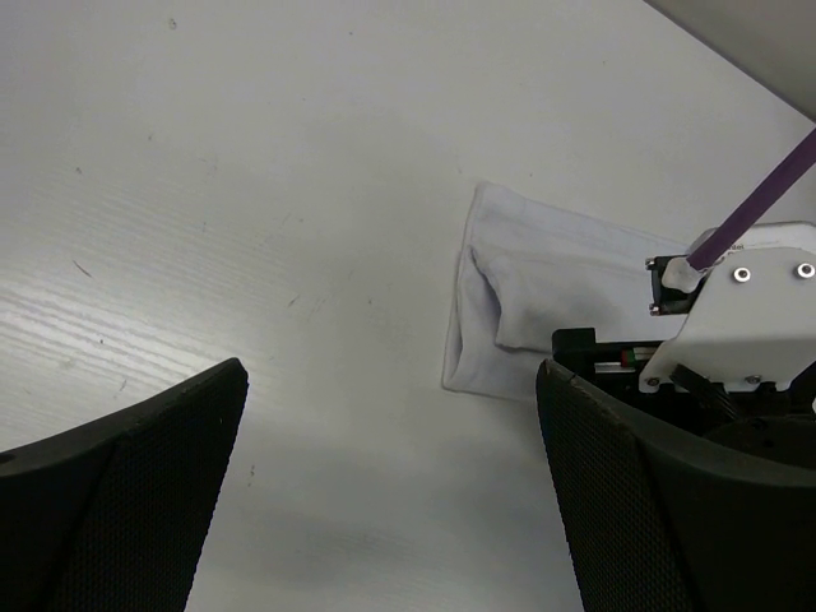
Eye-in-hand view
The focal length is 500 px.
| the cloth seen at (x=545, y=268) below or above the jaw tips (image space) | above |
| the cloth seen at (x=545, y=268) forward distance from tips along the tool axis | 19 cm |
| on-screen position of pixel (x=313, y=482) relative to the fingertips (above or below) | below |
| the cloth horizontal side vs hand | right |
